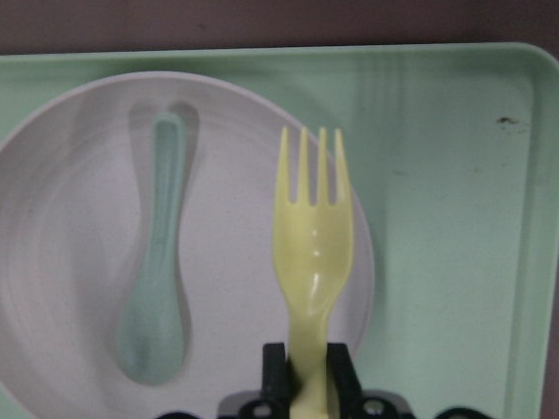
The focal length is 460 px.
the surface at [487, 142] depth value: 248 mm
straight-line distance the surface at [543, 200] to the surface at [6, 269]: 294 mm
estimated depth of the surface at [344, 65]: 235 mm
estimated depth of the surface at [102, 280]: 248 mm
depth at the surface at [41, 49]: 226 mm
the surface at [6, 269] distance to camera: 239 mm
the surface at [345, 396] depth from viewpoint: 124 mm
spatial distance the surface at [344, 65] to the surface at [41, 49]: 153 mm
